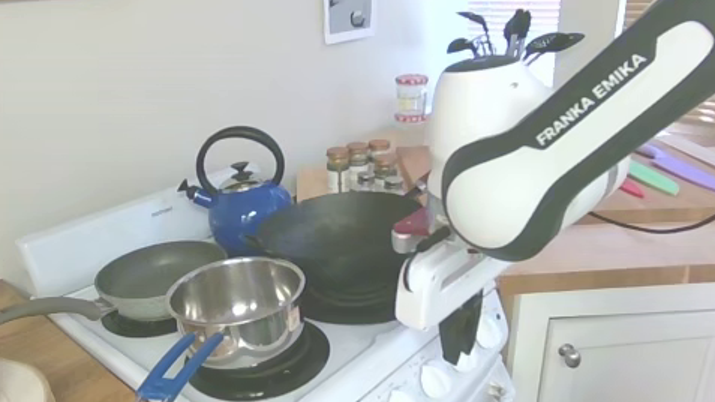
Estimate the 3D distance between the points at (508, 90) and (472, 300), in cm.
25.6
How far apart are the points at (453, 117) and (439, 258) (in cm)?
13.7
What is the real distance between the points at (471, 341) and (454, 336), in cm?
4.2
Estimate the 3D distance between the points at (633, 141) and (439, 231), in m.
0.24
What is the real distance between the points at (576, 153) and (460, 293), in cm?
26.0
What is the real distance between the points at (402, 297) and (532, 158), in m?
0.23
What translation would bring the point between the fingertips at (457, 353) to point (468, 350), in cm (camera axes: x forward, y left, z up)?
-0.3, -1.2, 0.4
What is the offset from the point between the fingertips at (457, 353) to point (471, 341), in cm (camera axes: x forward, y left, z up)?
-1.0, -1.3, 1.6
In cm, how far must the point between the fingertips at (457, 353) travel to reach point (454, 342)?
4.1
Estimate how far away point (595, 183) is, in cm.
46.1
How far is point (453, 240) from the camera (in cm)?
58.9
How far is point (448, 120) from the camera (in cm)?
54.2
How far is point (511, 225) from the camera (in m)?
0.43
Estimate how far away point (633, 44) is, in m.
0.35
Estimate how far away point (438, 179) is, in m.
0.58
